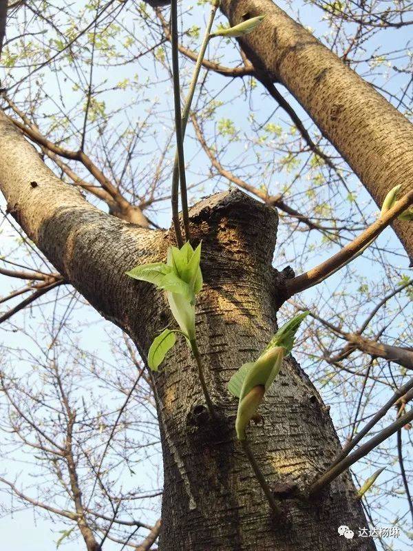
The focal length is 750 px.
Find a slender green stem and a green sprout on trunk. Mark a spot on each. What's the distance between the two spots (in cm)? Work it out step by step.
Slender green stem: pixel (202, 378), depth ≈ 67.2 cm
Green sprout on trunk: pixel (178, 301), depth ≈ 67.5 cm
Offset across the image ≈ 7.3 cm
Depth offset = 67.5 − 67.2 = 0.3 cm
Total distance = √(offset across the image² + depth offset²) = √(7.3² + 0.3²) = 7.3 cm
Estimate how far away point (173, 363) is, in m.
0.850
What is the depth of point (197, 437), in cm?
75.5
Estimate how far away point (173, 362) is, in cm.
85.0
